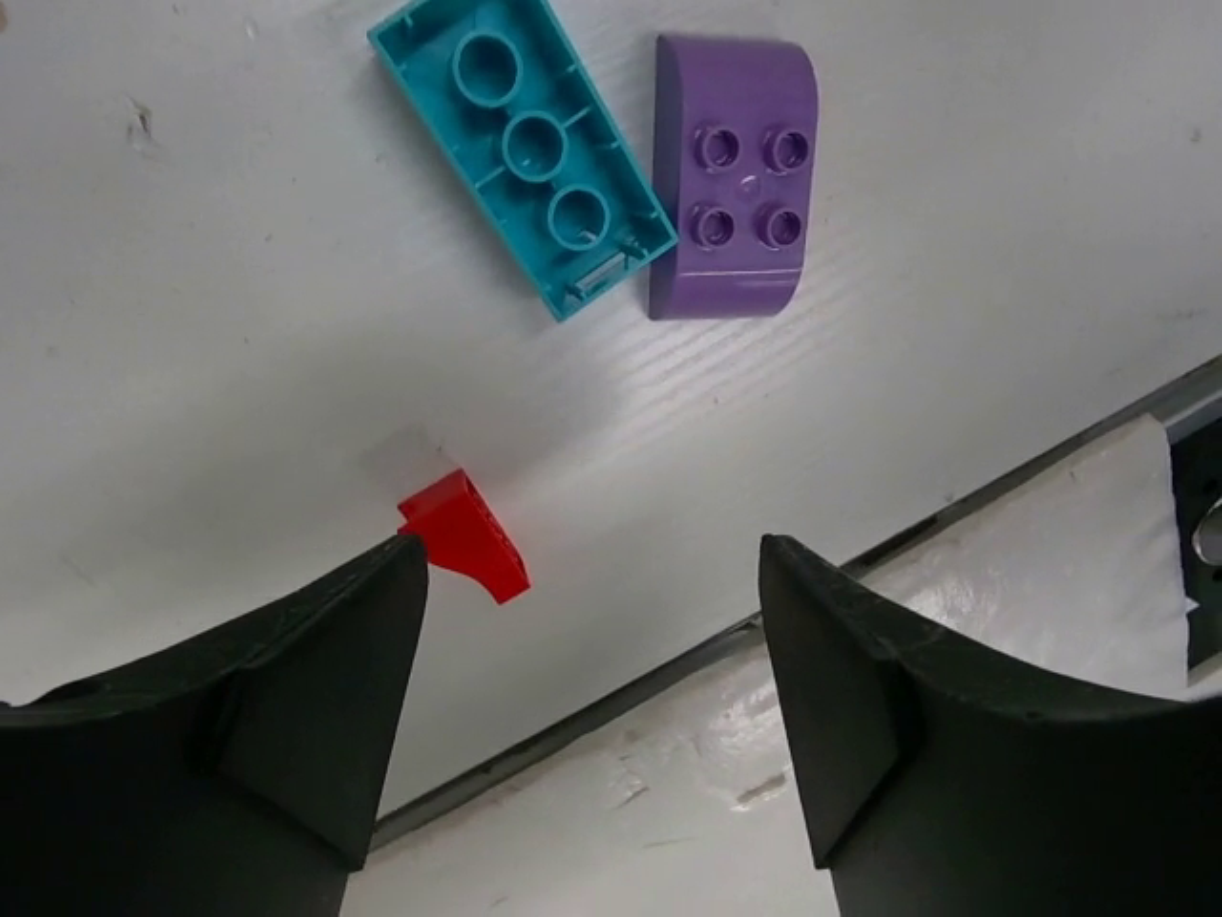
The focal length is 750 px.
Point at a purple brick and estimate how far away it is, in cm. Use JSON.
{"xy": [736, 178], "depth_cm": 16.1}
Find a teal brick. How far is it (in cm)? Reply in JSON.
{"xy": [522, 153], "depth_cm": 14.9}
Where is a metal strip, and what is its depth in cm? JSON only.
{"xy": [984, 493], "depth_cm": 24.0}
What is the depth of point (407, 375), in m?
0.18
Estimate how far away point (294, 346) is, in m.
0.17
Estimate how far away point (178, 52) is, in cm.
14.4
